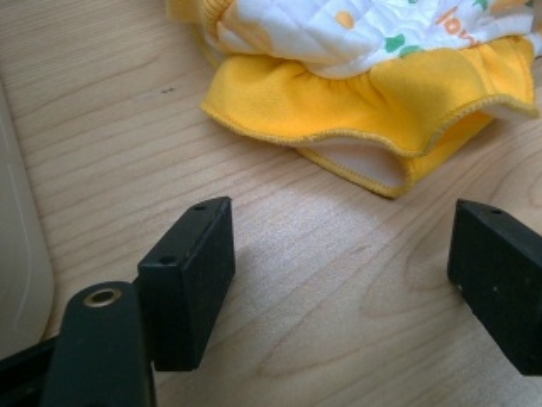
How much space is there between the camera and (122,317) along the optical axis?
0.196 feet

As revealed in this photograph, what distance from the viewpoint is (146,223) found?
4.68 inches

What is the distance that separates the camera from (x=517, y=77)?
4.72 inches

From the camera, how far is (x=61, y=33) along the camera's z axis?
0.557 ft

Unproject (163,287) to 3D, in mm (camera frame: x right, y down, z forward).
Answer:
(-19, 15, 66)

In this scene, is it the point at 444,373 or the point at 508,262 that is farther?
the point at 444,373

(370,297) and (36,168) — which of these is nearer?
(370,297)

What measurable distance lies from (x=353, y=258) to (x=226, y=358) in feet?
0.146

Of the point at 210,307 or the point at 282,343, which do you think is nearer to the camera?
the point at 210,307

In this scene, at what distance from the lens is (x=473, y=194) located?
114mm

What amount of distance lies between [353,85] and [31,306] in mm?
109

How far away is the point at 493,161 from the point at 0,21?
0.707 feet

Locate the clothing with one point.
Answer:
[380, 87]

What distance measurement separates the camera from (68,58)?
16.1cm

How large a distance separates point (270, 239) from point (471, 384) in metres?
0.066

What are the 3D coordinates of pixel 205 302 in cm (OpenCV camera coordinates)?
(-1.3, 2.0, 7.5)

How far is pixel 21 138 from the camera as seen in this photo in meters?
0.140

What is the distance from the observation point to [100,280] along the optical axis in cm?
11.1
